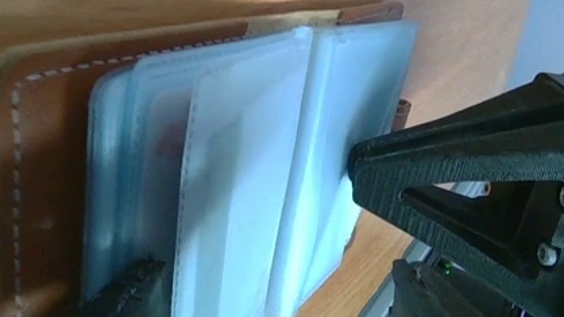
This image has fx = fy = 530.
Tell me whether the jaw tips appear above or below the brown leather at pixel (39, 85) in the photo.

below

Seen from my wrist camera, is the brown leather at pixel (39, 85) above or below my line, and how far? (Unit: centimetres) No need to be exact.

up: 4

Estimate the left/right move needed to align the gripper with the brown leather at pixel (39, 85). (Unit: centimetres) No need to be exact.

left: 3

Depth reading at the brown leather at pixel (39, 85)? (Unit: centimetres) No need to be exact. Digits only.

7

